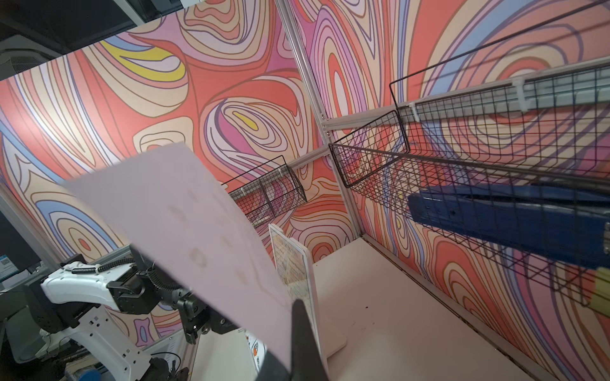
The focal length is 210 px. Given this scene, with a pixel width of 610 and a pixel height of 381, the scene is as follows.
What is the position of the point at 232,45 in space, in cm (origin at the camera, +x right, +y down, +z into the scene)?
(-21.1, -45.7, 72.3)

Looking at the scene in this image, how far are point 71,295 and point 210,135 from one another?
0.526 metres

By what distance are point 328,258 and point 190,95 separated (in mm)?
754

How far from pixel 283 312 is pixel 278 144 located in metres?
0.770

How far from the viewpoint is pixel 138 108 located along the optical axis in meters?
0.695

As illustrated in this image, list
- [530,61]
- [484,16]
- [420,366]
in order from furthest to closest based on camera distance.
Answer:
1. [420,366]
2. [484,16]
3. [530,61]

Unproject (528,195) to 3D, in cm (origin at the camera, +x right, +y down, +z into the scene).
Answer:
(18.8, 0.4, 17.2)

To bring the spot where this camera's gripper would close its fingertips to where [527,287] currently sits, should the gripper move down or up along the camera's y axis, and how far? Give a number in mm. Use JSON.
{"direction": "down", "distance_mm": 106}

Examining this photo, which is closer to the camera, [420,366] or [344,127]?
[420,366]

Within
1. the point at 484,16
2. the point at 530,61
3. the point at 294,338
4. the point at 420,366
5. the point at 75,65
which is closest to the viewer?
the point at 294,338

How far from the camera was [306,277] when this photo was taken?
1.439 feet

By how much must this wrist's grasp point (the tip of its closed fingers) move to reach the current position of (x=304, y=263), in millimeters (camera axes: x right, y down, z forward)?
(19, 85, 331)

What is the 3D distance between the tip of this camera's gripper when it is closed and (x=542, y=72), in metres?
0.319

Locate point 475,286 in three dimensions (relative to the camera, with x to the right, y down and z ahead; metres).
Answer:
(0.401, 0.198, 0.471)

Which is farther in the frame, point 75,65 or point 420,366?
point 75,65

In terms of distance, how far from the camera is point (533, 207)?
0.159m

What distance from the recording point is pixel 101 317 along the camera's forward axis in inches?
19.37

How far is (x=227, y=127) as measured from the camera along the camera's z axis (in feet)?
2.517

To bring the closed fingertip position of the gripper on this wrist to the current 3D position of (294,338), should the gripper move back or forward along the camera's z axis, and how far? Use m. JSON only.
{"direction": "back", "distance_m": 0.024}

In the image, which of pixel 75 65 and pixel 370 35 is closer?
pixel 370 35

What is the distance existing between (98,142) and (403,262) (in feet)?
3.483

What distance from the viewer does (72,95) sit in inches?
25.59

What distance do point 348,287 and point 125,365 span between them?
614 mm

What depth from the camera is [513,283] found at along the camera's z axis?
389mm

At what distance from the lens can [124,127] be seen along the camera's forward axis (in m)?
0.696

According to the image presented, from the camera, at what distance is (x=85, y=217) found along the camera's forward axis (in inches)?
28.46

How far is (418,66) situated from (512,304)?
0.452 metres
